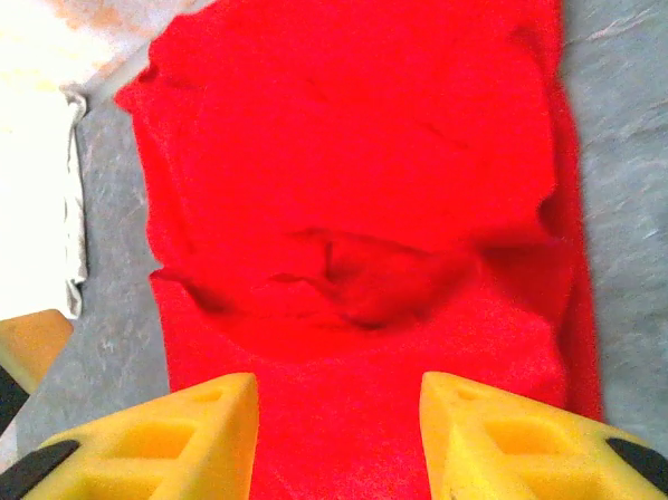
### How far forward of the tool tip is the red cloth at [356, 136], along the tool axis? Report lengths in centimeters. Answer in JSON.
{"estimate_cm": 13.2}

